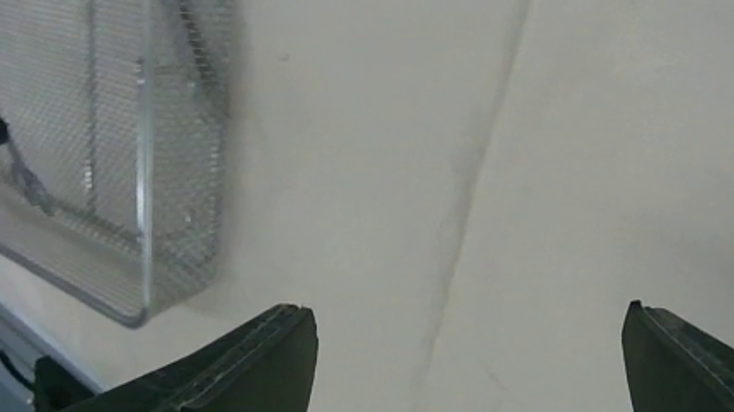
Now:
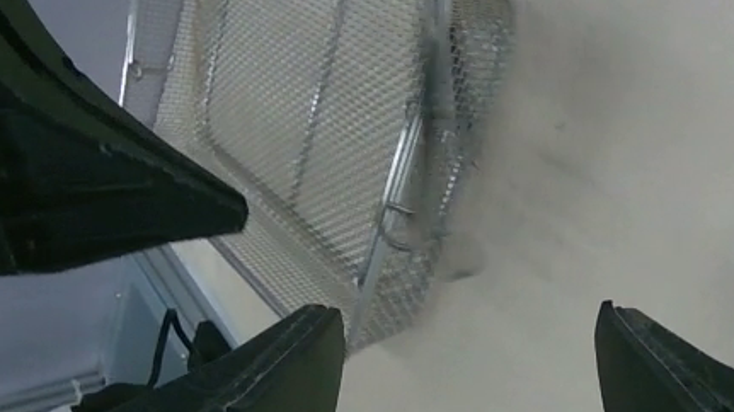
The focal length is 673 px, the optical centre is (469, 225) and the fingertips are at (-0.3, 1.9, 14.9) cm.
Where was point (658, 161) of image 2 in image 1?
[362, 61]
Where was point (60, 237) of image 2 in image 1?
out of view
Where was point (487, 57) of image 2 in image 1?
[215, 17]
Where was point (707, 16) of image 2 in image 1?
out of view
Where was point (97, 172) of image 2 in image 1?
out of view
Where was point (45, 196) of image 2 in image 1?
out of view
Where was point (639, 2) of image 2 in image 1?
out of view
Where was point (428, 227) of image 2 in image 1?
[202, 183]
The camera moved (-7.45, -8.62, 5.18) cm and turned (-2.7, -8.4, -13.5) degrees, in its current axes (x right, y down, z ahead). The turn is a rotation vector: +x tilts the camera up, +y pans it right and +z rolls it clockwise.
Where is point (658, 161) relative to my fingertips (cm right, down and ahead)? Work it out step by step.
Same point in image 1: (362, 61)
Lens distortion: small
With the camera's turn undone = (362, 61) rotated by (2.7, 8.4, 13.5) degrees = (505, 20)
Parallax in x = 505 - 658 = -153 px
Pixels from centre = 505 - 469 = 36 px
Depth = (focal length * move right - pixels from centre * move ahead) / parallax = (673 * (-7.45) - 36 * 5.18) / (-153) = (-5013.85 - 186.48) / (-153) = -5200.33 / (-153) = 34.0 cm
Right of the camera = (x - centre x) * depth / focal length = (658 - 469) * 34.0 / 673 = 9.5 cm
Down from the camera = (y - centre y) * depth / focal length = (161 - 225) * 34.0 / 673 = -3.2 cm
Offset = (right, down, depth) - fingertips = (9.5, -3.2, 34.0) - (-0.3, 1.9, 14.9) = (9.8, -5.1, 19.1) cm
Between the fingers? no
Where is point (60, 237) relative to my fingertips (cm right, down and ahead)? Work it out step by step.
Same point in image 1: out of view, so can't triangulate
Depth by eye ≈ 24.2 cm
Right of the camera ≈ -14.9 cm
Down from the camera ≈ 0.4 cm
Offset = (right, down, depth) - fingertips = (-14.9, 0.4, 24.2) - (-0.3, 1.9, 14.9) = (-14.6, -1.5, 9.3) cm
Between the fingers? no
